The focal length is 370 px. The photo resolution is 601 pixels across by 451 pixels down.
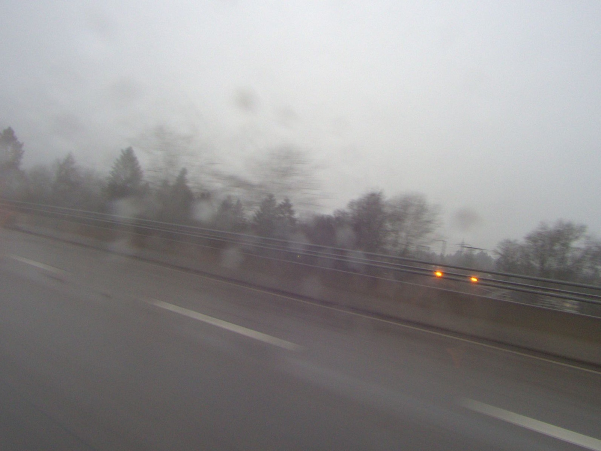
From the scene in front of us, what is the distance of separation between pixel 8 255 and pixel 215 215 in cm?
1374

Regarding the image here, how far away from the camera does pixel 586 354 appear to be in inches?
249

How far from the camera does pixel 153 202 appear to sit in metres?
25.2

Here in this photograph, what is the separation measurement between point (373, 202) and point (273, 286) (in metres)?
51.4

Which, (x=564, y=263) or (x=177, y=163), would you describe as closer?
(x=177, y=163)

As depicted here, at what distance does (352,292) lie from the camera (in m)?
8.90

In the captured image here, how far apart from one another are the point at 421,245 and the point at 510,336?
41.9 meters

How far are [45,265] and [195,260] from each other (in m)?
3.94

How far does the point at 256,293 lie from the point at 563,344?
6560 millimetres

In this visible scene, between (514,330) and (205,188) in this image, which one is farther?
(205,188)

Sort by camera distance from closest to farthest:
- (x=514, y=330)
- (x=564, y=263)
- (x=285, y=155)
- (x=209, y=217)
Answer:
1. (x=514, y=330)
2. (x=285, y=155)
3. (x=209, y=217)
4. (x=564, y=263)

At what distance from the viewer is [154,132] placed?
24.3 metres

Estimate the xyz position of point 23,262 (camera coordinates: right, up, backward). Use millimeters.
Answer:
(-6694, -870, -9080)

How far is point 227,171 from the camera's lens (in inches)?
1001

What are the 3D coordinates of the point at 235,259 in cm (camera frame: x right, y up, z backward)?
(-192, -96, -1103)

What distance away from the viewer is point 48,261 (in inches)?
388

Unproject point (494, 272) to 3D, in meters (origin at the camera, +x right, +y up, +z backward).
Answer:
(4.01, -0.93, -7.55)

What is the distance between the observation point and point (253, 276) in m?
10.5

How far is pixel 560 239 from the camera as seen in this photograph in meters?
72.4

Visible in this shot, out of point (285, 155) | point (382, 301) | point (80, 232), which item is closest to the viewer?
point (382, 301)

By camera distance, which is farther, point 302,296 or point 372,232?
point 372,232

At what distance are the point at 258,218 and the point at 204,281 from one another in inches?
366

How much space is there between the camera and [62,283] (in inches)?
281
